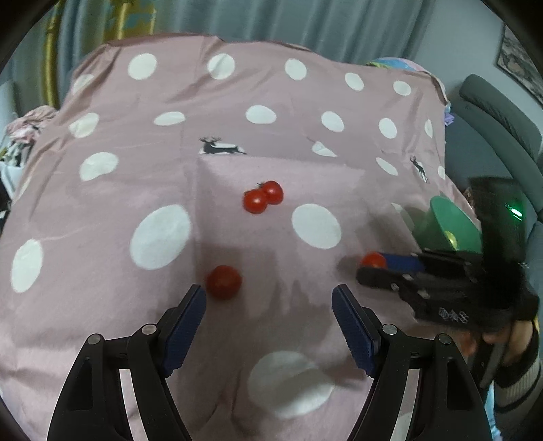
1. Planning a pinch grasp: is the loose tomato narrower than the 6 centimetres finger gap?
Yep.
2. The loose tomato or the cloth, farther from camera?
The cloth.
3. How far would I have to move to get from the bowl seen at (448, 226) to the cloth seen at (238, 136) in a straight line? Round it. Don't use digits.
Forty-four centimetres.
